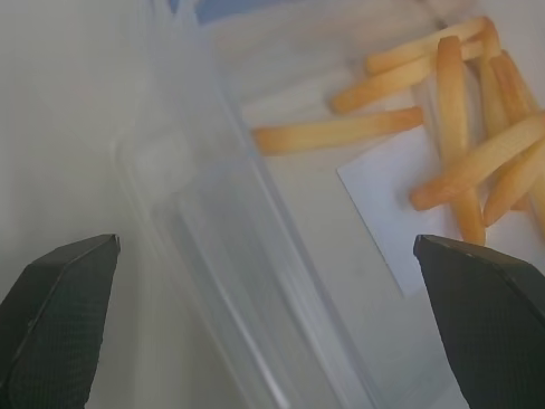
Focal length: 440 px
Q: depth of pixel 436,183
1: 16 cm
2: 34 cm
A: 1
Q: In this picture, how far from the camera is pixel 108,100?
1: 7 cm
2: 12 cm
A: 2
Q: how far away is pixel 369,296 from the camera in this shot
1: 3 cm
2: 14 cm
3: 7 cm
A: 2
